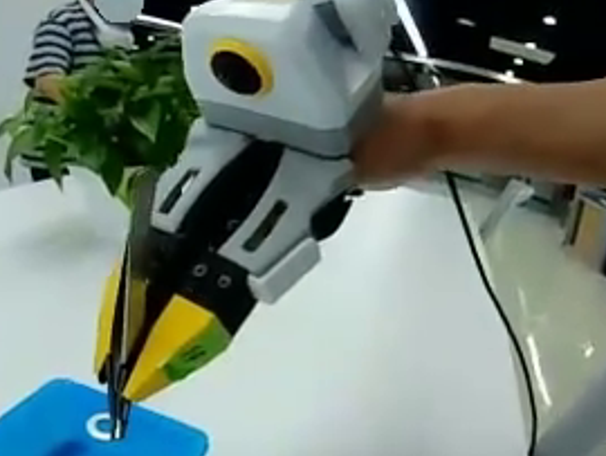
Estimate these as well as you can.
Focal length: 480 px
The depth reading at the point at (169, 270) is 198 mm.
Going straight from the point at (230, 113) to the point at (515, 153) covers 166 mm.
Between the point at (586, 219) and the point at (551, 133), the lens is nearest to the point at (551, 133).
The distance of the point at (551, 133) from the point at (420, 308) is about 425 mm.
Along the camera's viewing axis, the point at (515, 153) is 262 mm out.
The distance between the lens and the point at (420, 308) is 644 mm.
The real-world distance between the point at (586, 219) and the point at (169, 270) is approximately 5800 mm.
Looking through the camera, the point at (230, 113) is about 208 mm away.
